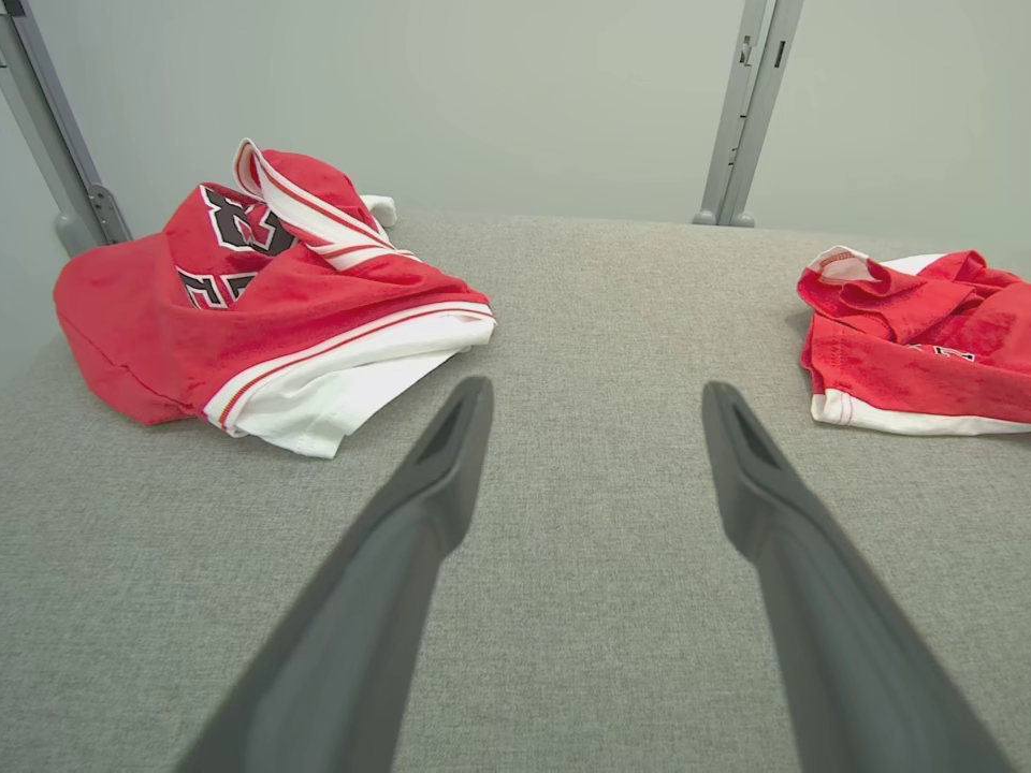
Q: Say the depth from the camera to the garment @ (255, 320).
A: 261 millimetres.
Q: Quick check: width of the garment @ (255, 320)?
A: 176 millimetres.
